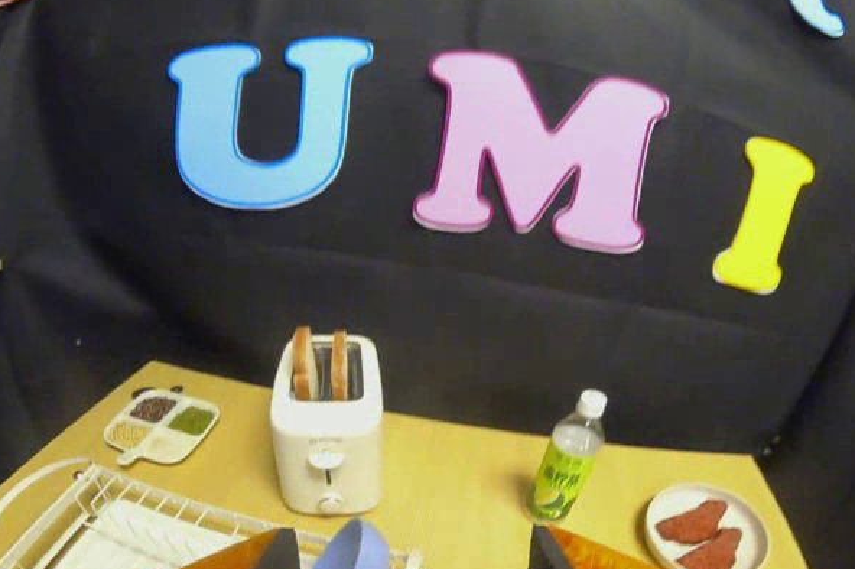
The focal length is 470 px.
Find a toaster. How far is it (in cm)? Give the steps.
Location: (325, 431)
Opposite edges: (272, 425), (382, 425)
Size in pixels = 382 - 272 = 110 px
Real size ≈ 11.2 cm
Depth = focal length · real size / size in pixels = 470 · 11.2 / 110 = 47.9 cm
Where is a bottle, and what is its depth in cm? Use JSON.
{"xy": [575, 442], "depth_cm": 48.5}
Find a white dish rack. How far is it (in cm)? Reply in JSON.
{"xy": [119, 529], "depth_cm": 42.6}
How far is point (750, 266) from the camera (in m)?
0.665
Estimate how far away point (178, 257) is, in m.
0.713
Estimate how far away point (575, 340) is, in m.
0.743
